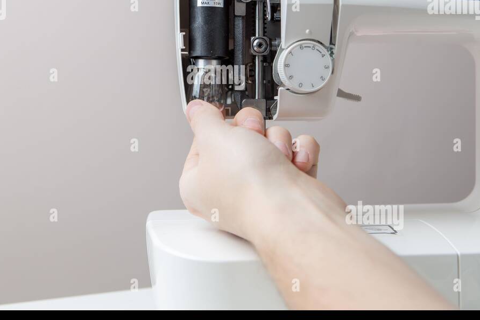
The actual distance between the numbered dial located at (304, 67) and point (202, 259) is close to 13.0 centimeters.
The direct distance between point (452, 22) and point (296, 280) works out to 20.1 centimeters.
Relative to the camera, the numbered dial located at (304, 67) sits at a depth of 44.2 centimeters.
